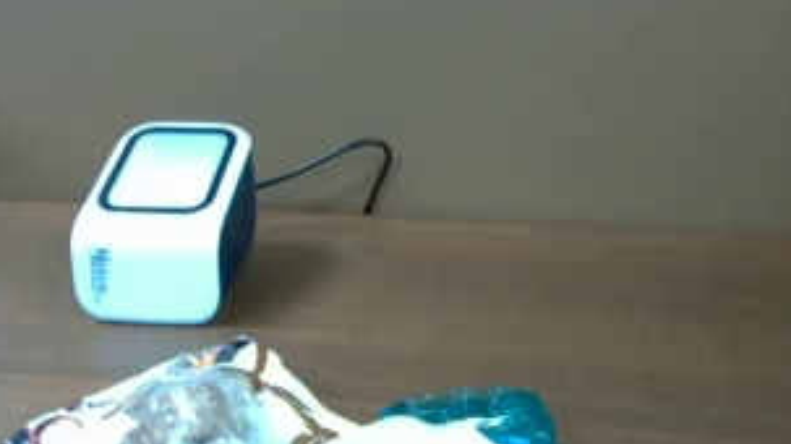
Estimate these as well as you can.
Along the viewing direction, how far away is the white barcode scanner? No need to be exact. 19 inches
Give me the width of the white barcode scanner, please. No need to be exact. 4 inches
